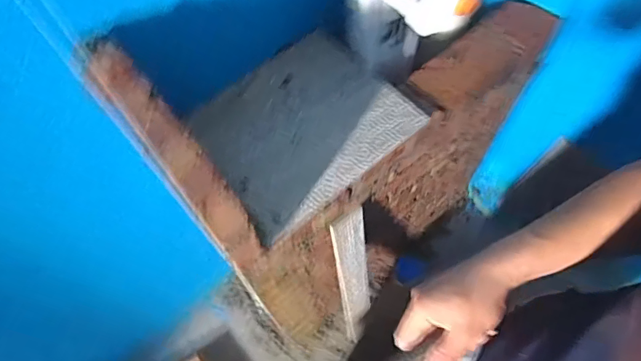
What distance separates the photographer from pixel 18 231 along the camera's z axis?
1.135 m

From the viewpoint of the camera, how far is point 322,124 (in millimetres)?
784

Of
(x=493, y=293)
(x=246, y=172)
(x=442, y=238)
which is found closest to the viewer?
(x=493, y=293)

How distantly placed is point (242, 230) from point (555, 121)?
3.305 feet

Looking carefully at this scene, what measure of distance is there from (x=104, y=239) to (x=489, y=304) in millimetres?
1132

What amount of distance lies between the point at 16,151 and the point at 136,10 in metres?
0.530

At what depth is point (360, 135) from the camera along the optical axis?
759 mm

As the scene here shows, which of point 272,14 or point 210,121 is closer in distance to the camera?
point 210,121

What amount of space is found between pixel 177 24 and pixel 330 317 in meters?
0.988

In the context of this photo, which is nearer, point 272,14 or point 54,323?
point 272,14

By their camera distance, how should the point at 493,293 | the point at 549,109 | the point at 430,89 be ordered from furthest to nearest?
the point at 549,109, the point at 430,89, the point at 493,293

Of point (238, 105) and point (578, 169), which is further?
point (578, 169)

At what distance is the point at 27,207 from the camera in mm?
1141

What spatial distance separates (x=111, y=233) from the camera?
1.260 meters

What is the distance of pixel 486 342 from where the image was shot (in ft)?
1.509

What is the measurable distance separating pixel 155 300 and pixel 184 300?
0.086 m

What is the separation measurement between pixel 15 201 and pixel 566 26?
4.482 feet

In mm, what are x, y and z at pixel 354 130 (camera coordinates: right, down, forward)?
(58, -87, 769)

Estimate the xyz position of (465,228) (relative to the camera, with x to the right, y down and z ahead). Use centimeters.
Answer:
(51.0, 16.9, 154.5)

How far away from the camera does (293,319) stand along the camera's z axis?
1.130m

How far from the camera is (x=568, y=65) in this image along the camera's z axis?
1037 mm

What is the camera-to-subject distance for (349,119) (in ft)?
2.586

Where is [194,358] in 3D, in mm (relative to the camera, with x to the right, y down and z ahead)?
(-377, 531, 1315)
